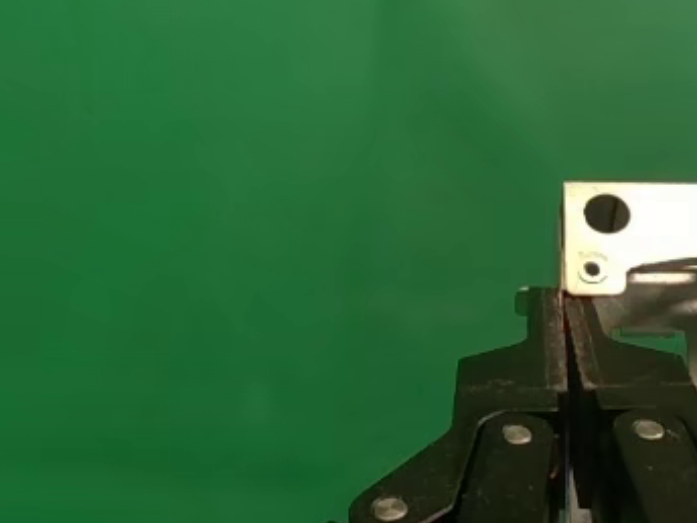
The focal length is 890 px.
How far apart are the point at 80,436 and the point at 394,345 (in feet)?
0.383

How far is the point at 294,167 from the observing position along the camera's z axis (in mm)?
366

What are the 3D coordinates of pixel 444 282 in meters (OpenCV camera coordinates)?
(0.039, 0.008, 0.351)

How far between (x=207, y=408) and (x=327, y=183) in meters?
0.099

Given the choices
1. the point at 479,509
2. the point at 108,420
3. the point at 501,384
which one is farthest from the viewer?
the point at 108,420

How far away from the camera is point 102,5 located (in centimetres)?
38.7

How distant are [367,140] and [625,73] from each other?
0.117m

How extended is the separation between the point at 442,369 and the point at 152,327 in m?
0.109

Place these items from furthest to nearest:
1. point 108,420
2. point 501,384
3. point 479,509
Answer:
point 108,420 > point 501,384 > point 479,509

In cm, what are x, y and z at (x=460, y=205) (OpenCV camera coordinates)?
(4.6, -2.3, 36.1)

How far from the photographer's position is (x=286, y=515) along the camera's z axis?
32.6 cm

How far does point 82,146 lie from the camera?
14.52 inches

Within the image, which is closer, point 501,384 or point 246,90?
point 501,384

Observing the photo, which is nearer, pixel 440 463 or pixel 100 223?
pixel 440 463

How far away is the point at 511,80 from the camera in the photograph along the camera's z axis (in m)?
0.377

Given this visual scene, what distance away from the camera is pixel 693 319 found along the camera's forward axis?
164 millimetres

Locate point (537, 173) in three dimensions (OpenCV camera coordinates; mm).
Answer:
(79, -37, 364)

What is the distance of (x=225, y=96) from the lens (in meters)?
0.375

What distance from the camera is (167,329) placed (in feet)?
1.138

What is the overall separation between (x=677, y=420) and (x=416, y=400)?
230 millimetres

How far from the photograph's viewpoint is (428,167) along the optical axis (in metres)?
0.366

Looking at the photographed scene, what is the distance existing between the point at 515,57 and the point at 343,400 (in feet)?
0.539
